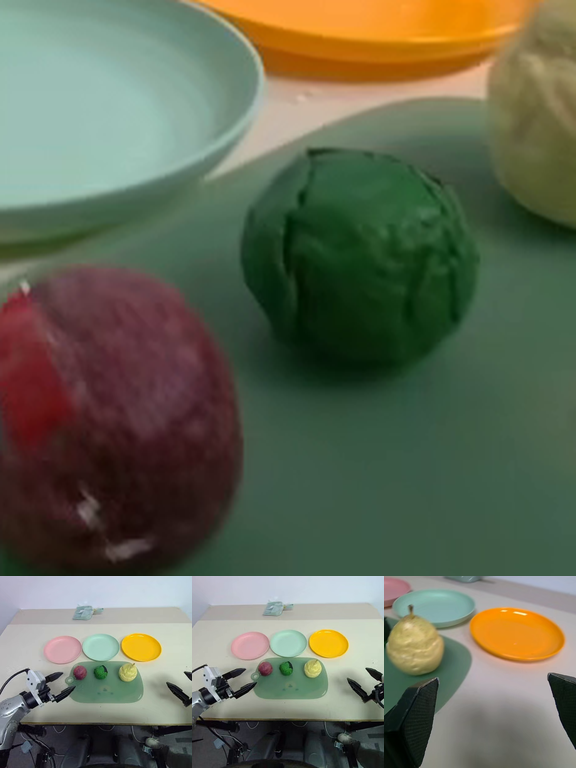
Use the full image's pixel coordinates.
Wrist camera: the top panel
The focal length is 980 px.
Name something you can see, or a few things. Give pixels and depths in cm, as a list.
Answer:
- red fruit (109, 419): 16.9 cm

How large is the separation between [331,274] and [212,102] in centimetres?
16.1

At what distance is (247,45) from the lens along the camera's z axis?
0.381 m

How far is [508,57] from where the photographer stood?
30.6 centimetres

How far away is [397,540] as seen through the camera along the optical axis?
209 millimetres

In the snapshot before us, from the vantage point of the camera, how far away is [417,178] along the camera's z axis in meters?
0.245

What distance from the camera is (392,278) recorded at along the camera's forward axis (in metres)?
0.231

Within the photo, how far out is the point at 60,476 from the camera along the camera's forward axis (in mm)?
168

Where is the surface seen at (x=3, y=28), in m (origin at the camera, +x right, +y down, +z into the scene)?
(-0.118, -0.108, 0.405)

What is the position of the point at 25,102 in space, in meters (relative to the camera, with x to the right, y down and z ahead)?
(-0.099, -0.070, 0.366)

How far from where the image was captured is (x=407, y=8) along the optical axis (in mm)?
482

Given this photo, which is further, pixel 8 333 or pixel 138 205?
pixel 138 205

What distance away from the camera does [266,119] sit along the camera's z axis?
377mm

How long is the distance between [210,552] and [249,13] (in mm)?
311

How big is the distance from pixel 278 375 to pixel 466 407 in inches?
1.89

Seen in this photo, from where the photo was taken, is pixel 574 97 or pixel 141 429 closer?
pixel 141 429

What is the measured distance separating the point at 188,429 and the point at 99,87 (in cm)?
23.6
